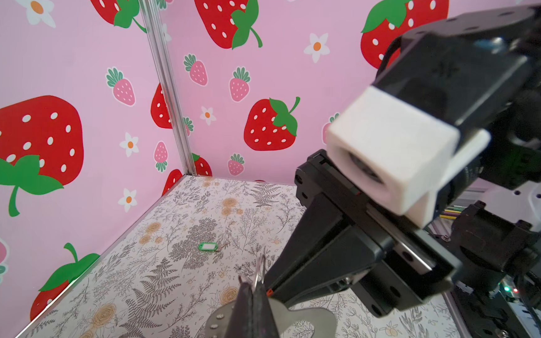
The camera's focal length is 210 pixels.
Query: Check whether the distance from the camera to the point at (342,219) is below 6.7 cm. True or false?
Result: false
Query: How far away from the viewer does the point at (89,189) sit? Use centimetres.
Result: 47 cm
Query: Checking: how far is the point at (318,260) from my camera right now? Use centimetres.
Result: 12 cm
